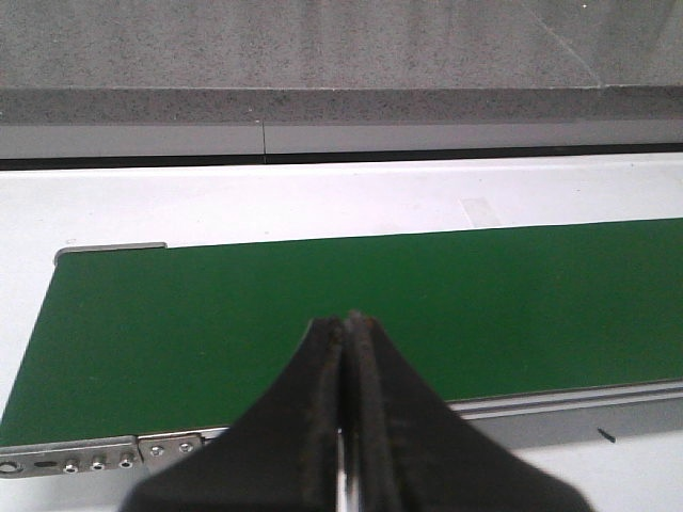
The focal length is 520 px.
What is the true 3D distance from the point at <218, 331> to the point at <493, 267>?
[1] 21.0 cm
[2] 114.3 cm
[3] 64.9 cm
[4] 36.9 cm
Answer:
1
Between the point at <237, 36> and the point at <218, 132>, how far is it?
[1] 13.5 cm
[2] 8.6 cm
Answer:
1
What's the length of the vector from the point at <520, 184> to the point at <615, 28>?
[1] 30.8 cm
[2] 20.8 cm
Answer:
1
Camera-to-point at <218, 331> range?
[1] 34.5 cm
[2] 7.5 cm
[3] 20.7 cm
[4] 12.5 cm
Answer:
1
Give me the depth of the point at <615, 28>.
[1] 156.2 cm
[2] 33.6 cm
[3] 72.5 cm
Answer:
3
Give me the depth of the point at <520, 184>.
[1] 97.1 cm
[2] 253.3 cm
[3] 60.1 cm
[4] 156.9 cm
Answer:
3
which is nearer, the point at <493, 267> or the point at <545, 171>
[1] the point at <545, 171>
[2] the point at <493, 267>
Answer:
2
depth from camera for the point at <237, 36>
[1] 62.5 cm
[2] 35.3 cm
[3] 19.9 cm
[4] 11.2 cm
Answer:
1
